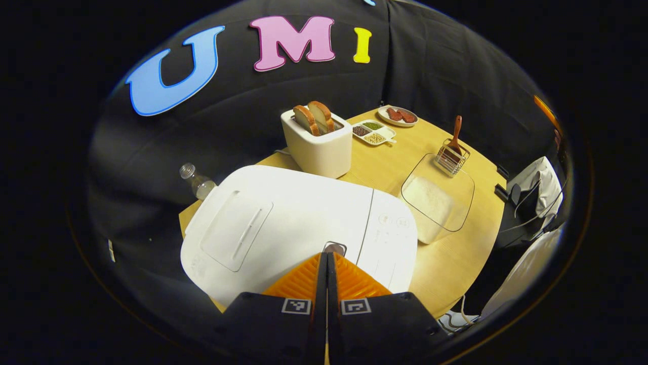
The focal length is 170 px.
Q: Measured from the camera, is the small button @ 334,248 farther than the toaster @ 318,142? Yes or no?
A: no
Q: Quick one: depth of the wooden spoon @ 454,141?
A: Maybe 395 millimeters.
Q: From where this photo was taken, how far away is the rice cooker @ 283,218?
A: Roughly 164 millimeters.
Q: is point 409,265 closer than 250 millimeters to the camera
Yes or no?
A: yes
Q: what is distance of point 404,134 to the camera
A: That's 592 millimeters.
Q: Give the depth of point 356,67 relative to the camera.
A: Point 356,67 sits about 448 millimeters away.
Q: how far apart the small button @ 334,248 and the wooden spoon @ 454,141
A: Just about 547 millimeters.
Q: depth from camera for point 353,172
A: I'd say 463 millimeters.
